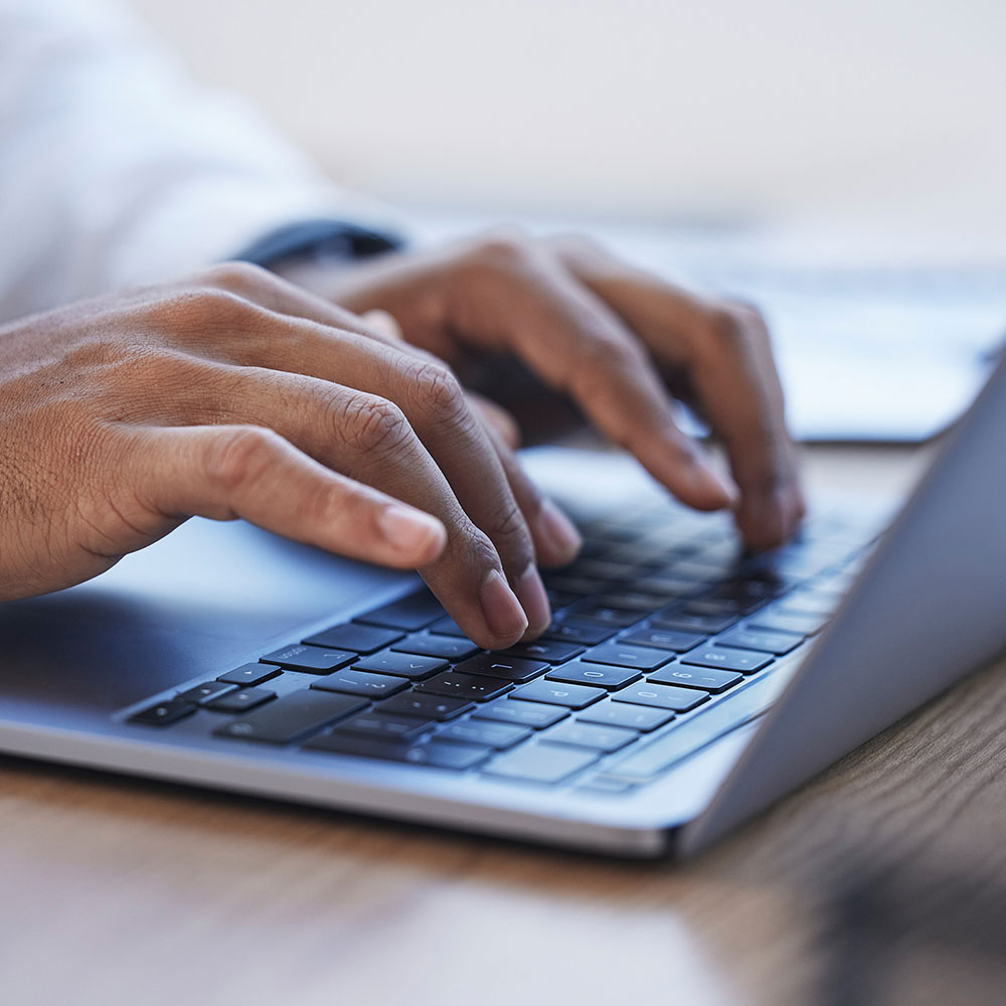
the point at (x=219, y=696) range from camera:
14.6 inches
the shift key @ (x=292, y=717) to the laptop keyboard @ (x=555, y=690) straight line:
2.2 inches
estimated 3D distance, the point at (x=198, y=706) to the point at (x=541, y=712):
2.6 inches
the laptop keyboard depth estimate:
15.1 inches
range to the shift key @ (x=292, y=717):
14.2 inches
the point at (x=541, y=712) depth estimate:
14.6 inches
